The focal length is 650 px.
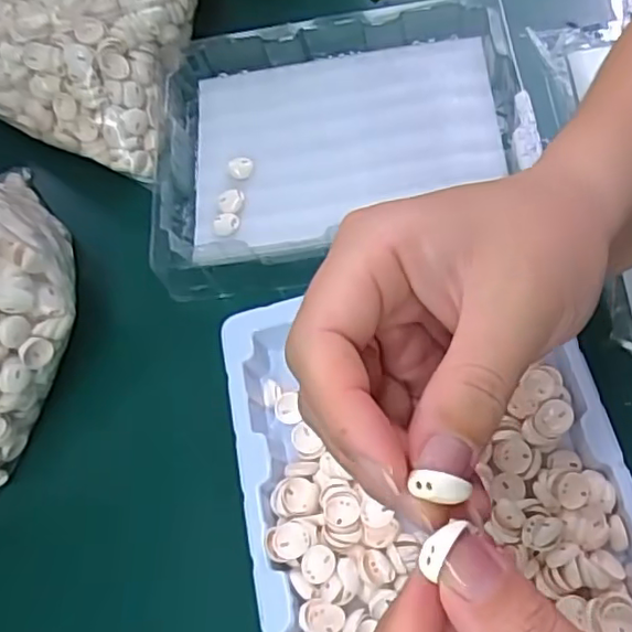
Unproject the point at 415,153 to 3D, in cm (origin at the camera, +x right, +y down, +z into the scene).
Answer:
(6.2, -9.6, 38.6)

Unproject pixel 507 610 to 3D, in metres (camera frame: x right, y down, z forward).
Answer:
(0.043, 0.066, 0.138)

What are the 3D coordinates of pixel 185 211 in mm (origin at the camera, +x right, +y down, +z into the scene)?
(-74, -62, 417)

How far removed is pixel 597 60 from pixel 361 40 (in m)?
0.153

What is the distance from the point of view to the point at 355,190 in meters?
0.385

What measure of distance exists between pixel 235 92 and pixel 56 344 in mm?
198

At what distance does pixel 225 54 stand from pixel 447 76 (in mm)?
146

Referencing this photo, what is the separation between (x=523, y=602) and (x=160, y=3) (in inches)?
16.21

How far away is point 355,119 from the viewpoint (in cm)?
40.9

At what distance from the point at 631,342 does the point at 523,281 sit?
187 mm

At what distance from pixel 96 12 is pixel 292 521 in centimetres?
32.8

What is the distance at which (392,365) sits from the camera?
196 mm

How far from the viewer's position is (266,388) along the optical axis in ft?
1.124

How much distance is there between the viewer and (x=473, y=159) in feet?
1.230

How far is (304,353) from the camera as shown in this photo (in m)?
0.163

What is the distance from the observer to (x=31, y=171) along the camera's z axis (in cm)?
46.9

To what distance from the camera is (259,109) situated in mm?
432

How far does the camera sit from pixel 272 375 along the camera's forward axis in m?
0.347
